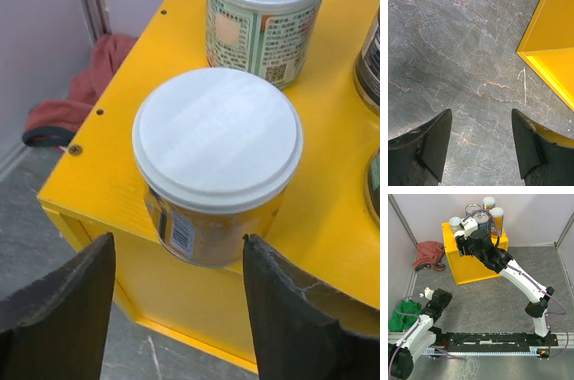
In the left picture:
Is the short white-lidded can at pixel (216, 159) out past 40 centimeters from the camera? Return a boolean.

false

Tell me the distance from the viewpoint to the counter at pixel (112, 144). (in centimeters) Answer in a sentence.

The depth of the counter at pixel (112, 144) is 24.1 centimeters.

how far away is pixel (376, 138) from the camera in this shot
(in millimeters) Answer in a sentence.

The distance between the lens and pixel (376, 138) is 240 millimeters.

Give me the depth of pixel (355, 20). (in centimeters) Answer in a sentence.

Looking through the camera, pixel (355, 20) is about 29.1 centimeters away.

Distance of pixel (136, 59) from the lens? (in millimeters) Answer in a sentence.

The camera is separated from pixel (136, 59) by 275 millimeters.

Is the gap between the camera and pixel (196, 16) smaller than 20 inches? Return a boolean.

true

